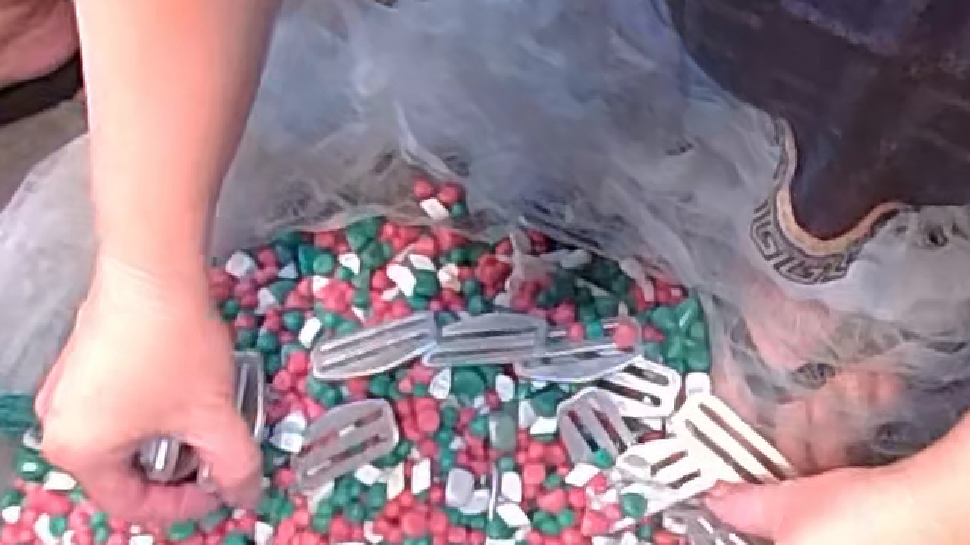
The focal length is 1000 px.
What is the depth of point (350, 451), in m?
0.45
